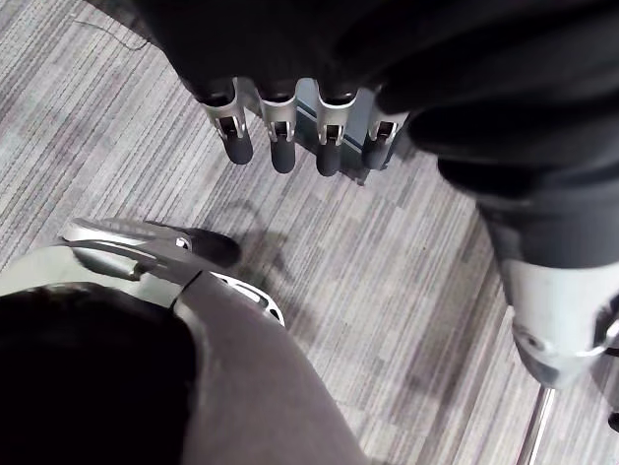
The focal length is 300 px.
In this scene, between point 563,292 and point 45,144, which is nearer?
point 563,292

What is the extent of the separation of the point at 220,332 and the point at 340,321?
0.528 meters

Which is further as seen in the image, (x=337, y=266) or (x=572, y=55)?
(x=337, y=266)

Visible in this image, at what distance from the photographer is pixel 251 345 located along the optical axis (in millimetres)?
127

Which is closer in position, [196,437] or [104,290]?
[196,437]

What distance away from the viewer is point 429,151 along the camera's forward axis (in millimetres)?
78

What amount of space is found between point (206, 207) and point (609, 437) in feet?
4.321

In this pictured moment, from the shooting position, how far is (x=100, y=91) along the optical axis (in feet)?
1.667

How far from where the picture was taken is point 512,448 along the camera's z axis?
2.410 feet

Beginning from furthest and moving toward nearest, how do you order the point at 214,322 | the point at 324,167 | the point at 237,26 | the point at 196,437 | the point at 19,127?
1. the point at 19,127
2. the point at 324,167
3. the point at 214,322
4. the point at 196,437
5. the point at 237,26

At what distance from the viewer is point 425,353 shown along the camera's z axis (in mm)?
678

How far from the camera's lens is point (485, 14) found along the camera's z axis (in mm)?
47

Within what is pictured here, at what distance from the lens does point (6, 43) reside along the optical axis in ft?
1.537

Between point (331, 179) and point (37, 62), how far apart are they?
1.708ft

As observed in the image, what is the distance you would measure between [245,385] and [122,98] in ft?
1.879

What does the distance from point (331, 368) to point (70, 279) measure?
1.836ft

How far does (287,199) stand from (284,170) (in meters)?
0.425

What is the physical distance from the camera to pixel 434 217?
27.78 inches

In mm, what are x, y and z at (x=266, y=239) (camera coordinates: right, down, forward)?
(-85, 14, 589)

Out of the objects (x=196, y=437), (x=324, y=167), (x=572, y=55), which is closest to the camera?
(x=572, y=55)

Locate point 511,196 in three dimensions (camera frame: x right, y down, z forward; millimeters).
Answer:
(45, -8, 66)

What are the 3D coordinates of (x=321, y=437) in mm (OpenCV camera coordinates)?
(4, 74, 106)

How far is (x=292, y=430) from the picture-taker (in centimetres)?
10.3
